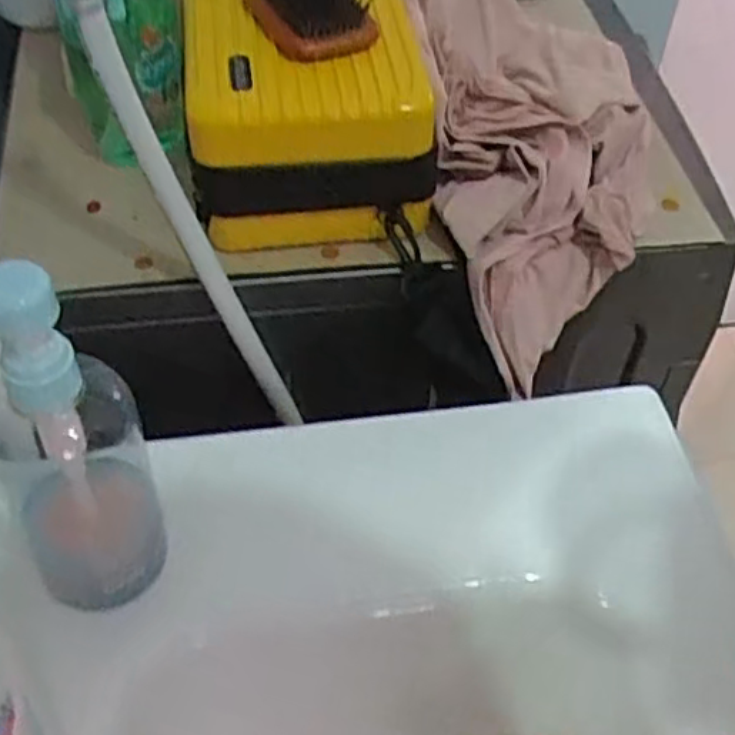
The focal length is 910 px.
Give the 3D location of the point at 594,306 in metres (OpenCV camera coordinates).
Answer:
(0.167, -0.045, 0.662)

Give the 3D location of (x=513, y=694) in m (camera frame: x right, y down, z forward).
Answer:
(0.084, 0.188, 0.520)

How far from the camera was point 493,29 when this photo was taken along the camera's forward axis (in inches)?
26.24

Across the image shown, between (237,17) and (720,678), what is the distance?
1.628 feet

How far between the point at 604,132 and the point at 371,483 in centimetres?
28.5

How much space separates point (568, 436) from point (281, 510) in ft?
0.613

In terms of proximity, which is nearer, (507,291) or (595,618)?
(595,618)

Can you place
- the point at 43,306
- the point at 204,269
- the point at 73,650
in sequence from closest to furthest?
the point at 43,306, the point at 73,650, the point at 204,269

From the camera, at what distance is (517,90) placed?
620 mm

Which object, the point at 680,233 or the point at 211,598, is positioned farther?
the point at 680,233

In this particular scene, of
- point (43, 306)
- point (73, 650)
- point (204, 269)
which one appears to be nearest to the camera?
point (43, 306)

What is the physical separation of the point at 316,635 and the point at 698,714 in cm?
21.5

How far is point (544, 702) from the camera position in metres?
0.515

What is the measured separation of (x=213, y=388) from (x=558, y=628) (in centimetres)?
28.3

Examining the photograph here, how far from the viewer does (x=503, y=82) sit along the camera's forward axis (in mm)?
621

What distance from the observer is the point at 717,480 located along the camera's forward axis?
162.9 cm

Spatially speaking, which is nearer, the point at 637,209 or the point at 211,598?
the point at 211,598

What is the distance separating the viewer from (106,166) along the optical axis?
0.663 m

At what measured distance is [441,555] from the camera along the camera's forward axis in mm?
544

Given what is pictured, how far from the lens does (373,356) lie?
696 mm

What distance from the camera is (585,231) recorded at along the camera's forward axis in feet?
1.980

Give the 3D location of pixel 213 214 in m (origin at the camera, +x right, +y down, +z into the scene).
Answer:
(-0.097, -0.097, 0.584)

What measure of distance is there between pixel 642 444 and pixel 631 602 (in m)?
0.107
